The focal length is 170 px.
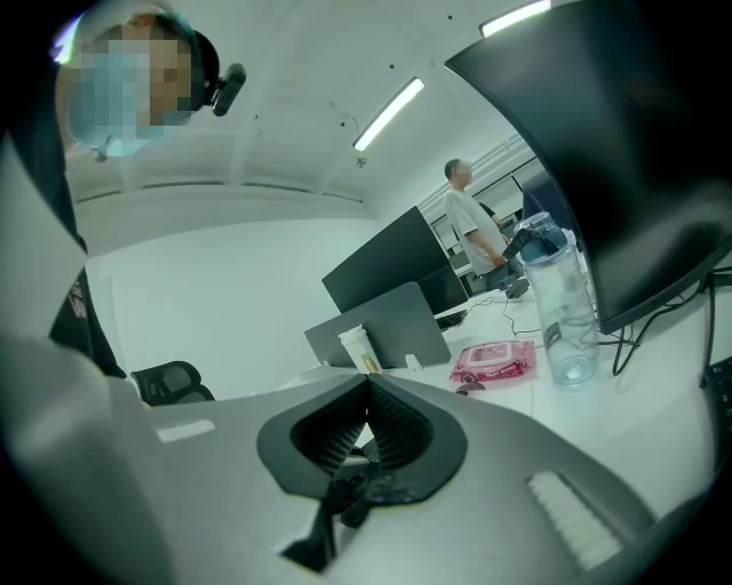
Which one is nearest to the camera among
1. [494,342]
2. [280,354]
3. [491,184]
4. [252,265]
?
[494,342]

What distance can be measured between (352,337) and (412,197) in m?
3.25

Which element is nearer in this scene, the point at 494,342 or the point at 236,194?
the point at 494,342

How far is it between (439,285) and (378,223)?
3.46 meters

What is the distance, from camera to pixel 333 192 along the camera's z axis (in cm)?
326.0

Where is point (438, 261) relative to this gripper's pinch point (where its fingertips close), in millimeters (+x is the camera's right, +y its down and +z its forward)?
(234, -146, 420)

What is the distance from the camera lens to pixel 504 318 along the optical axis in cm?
46.7

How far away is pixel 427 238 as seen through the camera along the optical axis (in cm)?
52.2

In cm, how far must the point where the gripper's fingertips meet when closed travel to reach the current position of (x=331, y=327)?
65.6

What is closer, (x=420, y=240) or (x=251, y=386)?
(x=420, y=240)

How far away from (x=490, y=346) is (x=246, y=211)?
281.6 cm

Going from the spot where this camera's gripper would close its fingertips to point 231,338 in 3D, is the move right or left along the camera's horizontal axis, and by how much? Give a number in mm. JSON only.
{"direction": "left", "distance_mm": 1283}

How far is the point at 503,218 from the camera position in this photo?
7.827ft

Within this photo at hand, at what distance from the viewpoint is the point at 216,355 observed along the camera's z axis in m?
1.21

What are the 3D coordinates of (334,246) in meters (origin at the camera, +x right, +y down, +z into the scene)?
(-0.530, -0.697, 2.660)

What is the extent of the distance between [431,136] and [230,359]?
4.20 m

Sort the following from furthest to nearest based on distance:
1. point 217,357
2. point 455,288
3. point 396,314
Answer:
point 217,357, point 455,288, point 396,314

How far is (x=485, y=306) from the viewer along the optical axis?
2.134ft

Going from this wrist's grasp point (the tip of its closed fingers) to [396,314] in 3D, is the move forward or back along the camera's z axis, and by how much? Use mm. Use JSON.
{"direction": "forward", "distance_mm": 370}

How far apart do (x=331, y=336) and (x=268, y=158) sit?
2.88 metres

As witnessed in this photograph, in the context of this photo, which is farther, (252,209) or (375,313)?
(252,209)

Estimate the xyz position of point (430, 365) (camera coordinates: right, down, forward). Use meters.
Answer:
(0.184, 0.221, 0.467)

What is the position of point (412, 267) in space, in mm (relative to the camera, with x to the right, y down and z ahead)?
(154, -77, 586)

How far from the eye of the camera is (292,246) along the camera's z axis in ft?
7.19

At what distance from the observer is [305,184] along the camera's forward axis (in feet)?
9.41

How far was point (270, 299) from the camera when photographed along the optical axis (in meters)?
1.74

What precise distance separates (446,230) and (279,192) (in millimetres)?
3099
